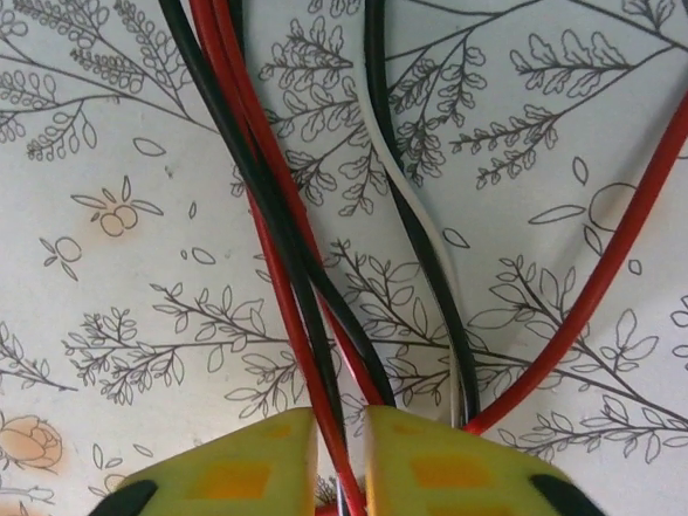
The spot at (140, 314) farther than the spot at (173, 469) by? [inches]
1.2
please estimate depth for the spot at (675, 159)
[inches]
3.0
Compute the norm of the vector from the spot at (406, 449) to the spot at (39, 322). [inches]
3.4
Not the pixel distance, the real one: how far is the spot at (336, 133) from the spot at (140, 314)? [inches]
2.3
